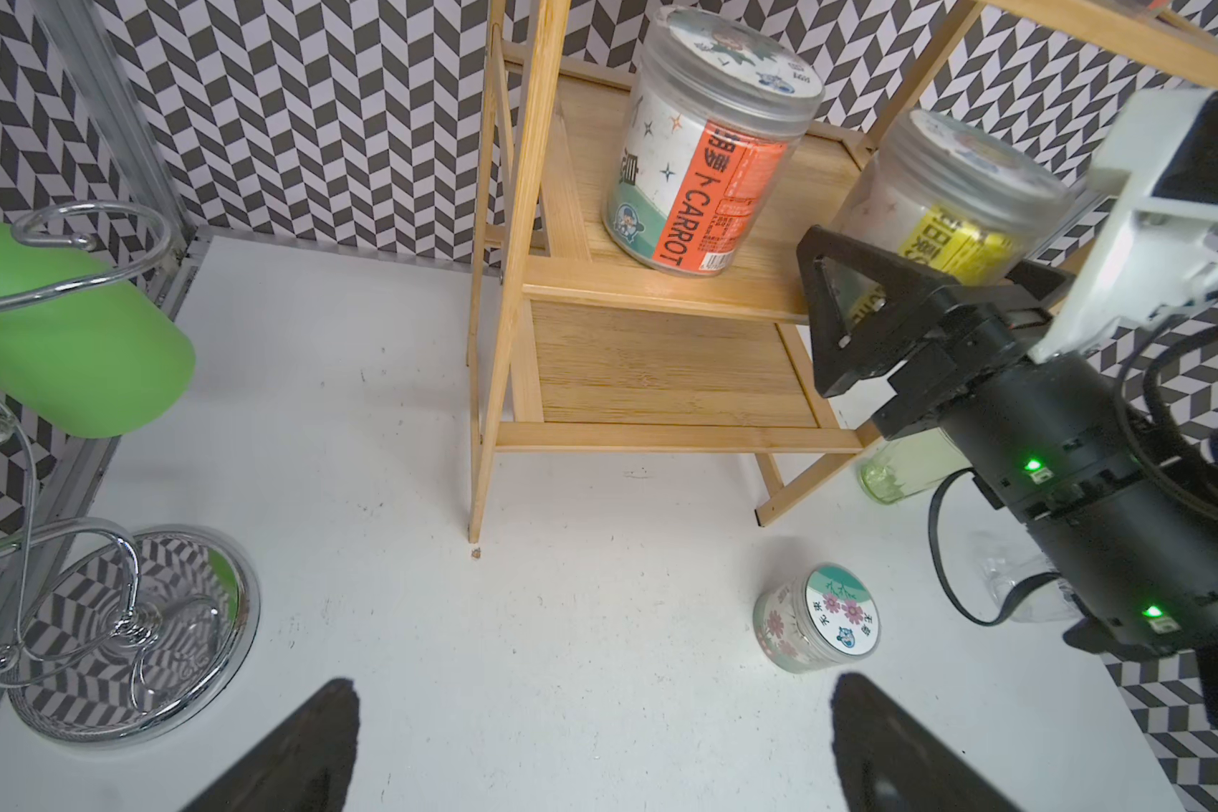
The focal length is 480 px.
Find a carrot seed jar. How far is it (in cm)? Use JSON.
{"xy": [728, 93], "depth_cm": 19.5}
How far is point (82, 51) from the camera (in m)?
0.43
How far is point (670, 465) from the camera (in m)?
0.57
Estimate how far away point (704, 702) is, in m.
0.45
